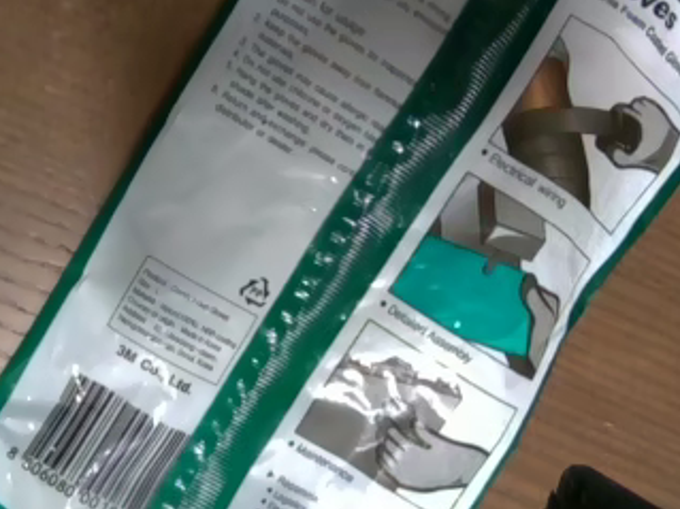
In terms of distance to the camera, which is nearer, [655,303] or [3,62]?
[3,62]

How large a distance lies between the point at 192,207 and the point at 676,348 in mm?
161

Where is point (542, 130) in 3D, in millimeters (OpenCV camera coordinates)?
(52, -32, 189)

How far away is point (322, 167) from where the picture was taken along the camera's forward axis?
0.604ft

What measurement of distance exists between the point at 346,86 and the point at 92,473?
4.96 inches

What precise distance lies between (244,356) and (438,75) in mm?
90

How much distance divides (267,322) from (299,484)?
4.8cm

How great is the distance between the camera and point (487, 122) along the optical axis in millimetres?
187

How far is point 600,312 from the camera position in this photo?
0.226 m

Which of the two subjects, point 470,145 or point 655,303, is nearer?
point 470,145

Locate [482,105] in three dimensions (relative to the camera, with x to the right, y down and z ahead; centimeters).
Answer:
(3.6, -3.9, 18.6)

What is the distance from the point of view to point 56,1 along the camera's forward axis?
177mm

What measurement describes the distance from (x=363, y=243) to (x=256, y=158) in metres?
0.036

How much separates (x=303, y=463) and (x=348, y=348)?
0.036m

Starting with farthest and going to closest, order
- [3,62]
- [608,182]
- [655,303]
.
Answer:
[655,303] → [608,182] → [3,62]

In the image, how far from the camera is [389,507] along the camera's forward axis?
0.659ft

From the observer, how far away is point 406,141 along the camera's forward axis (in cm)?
18.5

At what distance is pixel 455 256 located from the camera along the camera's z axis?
0.626 ft

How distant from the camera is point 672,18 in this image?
193 millimetres

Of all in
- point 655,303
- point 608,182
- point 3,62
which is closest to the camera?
point 3,62

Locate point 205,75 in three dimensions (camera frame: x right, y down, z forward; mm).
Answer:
(-35, -47, 178)

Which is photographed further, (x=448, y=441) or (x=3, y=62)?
(x=448, y=441)

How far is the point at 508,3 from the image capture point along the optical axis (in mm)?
184
